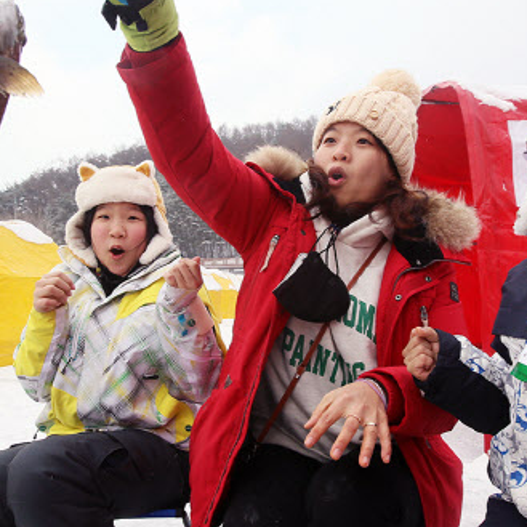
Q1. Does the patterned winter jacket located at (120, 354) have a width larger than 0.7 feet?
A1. yes

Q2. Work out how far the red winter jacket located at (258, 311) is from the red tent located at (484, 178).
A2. 5.9 feet

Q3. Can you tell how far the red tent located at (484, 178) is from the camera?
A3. 9.2 feet

